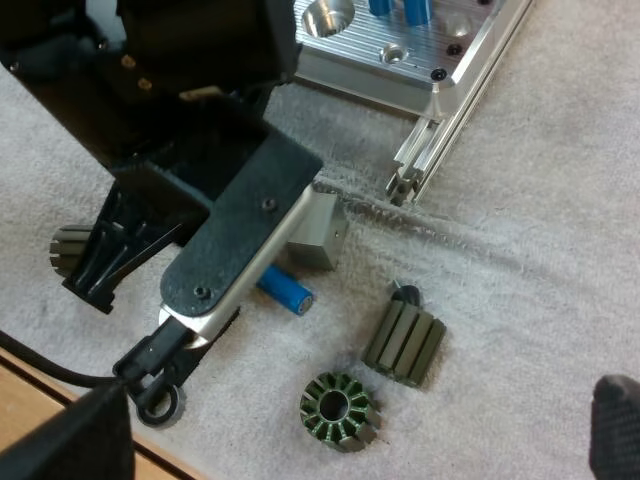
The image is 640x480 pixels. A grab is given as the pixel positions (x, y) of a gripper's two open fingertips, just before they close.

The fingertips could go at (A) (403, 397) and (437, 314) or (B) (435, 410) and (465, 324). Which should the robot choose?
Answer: A

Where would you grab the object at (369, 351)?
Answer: [[362, 329], [453, 369]]

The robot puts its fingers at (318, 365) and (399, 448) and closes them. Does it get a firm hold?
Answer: Yes

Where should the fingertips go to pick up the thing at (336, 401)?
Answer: [[312, 458], [377, 376]]

